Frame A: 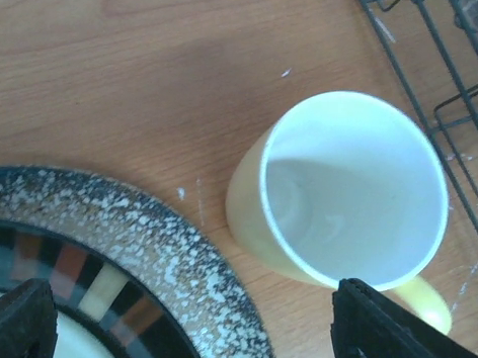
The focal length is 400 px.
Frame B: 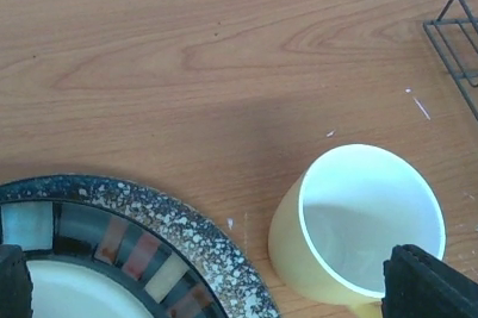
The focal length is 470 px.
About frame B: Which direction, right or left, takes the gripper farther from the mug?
left

